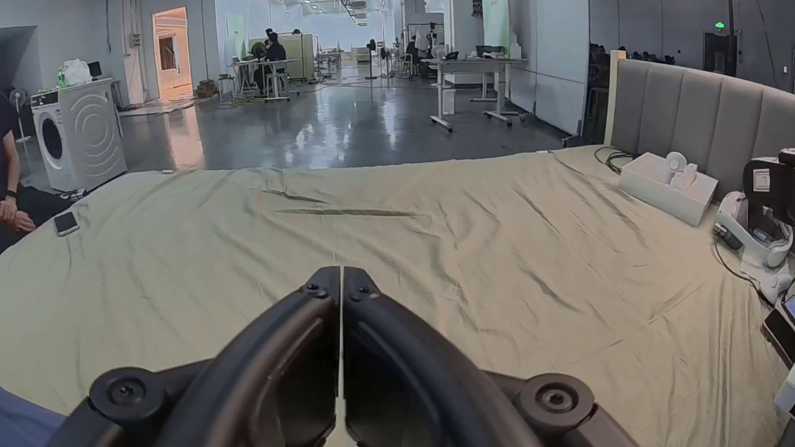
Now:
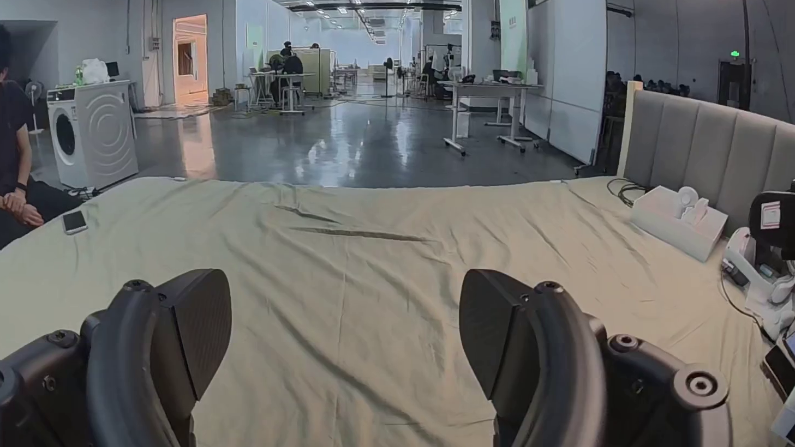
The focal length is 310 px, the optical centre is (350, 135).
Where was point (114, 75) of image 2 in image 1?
[97, 75]
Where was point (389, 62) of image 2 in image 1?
[372, 43]
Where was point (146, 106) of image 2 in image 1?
[131, 104]
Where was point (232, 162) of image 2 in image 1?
[220, 152]
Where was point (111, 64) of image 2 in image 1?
[92, 64]
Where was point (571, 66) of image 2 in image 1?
[554, 39]
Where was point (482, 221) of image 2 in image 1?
[470, 193]
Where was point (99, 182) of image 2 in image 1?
[88, 183]
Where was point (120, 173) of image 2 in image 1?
[109, 172]
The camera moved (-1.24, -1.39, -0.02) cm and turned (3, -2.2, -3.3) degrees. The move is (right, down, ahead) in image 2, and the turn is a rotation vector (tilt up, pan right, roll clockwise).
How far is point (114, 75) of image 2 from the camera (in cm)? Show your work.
In image 1: (97, 75)
Lens distortion: too large to triangulate
Depth by eye ≈ 585.9 cm
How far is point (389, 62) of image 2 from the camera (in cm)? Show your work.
In image 1: (372, 43)
Lens distortion: small
Corrected for the turn = (372, 43) rotated by (-3, 2.2, 3.3) degrees = (388, 62)
Parallax in x = 388 − 389 = -1 px, too small to triangulate
Depth by eye ≈ 681.3 cm
